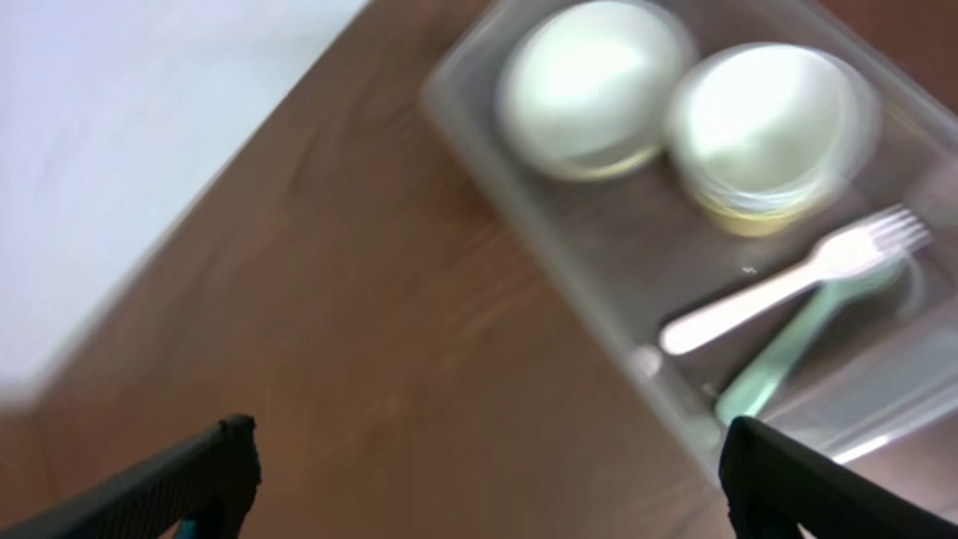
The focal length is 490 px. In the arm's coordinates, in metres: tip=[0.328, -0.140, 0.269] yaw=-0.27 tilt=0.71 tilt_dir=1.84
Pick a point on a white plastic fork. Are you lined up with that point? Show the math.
White plastic fork: pixel (873, 241)
Spot straight below the gripper: (635, 370)
Gap right in the picture ~ 0.145 m
Gap up in the picture ~ 0.084 m
Picture right, in the arm's axes = (cos(yaw), sin(yaw)) = (cos(-0.27), sin(-0.27)) = (0.964, -0.267)
Picture up, in the arm's axes = (-sin(yaw), cos(yaw)) = (0.267, 0.964)
Move = gap right * picture right + gap up * picture up = 0.145 * (0.964, -0.267) + 0.084 * (0.267, 0.964) = (0.162, 0.042) m
Goal = tip + move = (0.328, -0.140) + (0.162, 0.042) = (0.490, -0.098) m
Distance to move = sqrt(0.162**2 + 0.042**2) = 0.167 m
Lined up (within 0.02 m)? 0.167 >= 0.02, so no
